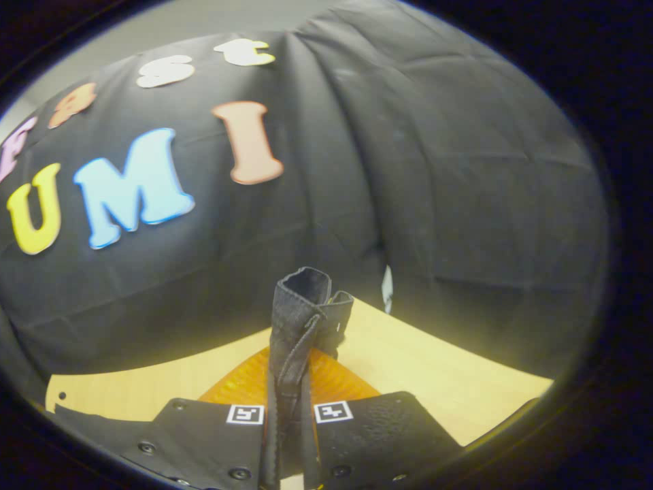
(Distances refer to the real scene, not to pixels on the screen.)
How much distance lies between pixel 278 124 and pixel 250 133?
100mm

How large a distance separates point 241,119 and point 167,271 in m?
0.584

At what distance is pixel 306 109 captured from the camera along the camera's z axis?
628 millimetres

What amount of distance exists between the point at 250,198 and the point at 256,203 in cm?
2.7

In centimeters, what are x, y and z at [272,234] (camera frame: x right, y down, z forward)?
(-16.6, -3.7, 65.7)

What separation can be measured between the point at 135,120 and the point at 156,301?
0.696 m

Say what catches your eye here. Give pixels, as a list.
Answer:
- jeans (298, 320)

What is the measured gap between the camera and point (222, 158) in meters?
0.545

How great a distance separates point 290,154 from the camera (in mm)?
637

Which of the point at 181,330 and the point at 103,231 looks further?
the point at 181,330

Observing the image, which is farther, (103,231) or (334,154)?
(334,154)

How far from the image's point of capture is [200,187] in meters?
0.528

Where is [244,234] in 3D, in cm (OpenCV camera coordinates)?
(-24.1, -3.7, 61.3)

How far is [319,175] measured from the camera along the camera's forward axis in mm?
695

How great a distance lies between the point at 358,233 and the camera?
2.643ft

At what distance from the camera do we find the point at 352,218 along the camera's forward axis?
0.781m

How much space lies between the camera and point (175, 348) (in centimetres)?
52.9
